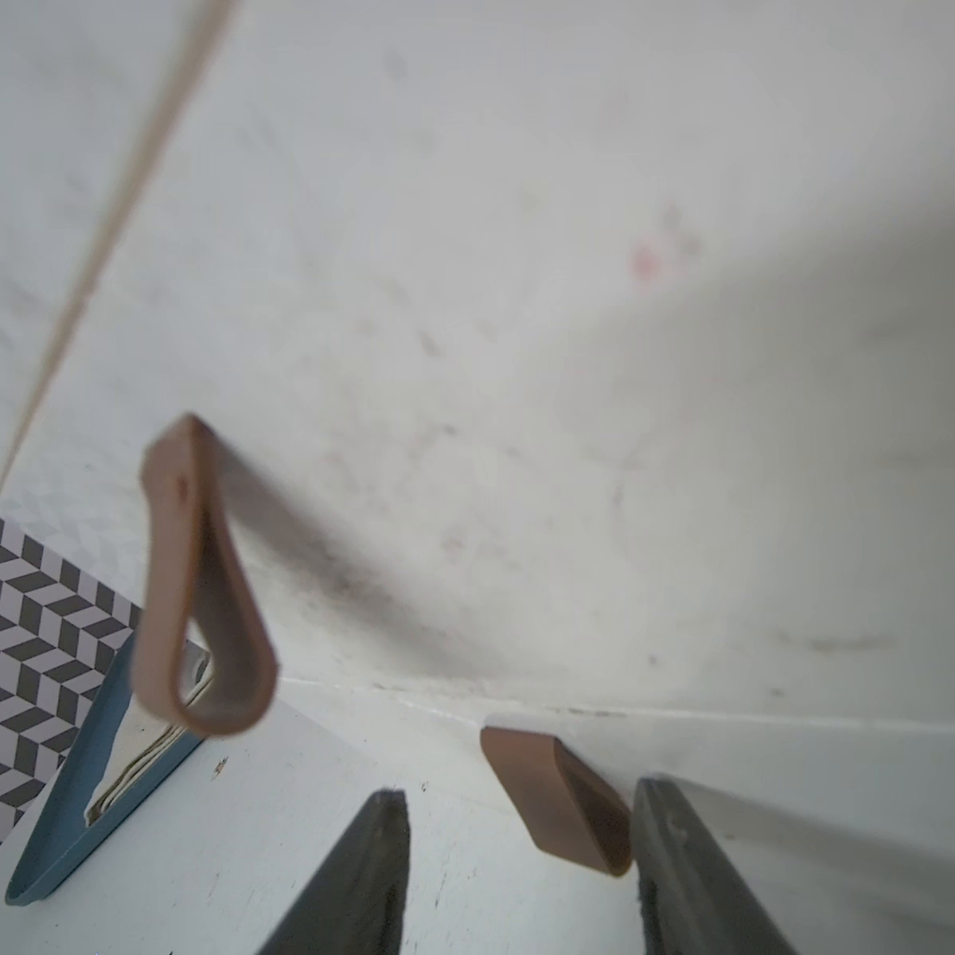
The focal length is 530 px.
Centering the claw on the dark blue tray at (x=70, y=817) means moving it 28.9 cm to the left and 25.9 cm down.
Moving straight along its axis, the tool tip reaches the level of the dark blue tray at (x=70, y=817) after 17.1 cm.
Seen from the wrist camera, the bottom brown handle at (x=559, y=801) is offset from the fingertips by 1.4 cm to the right.
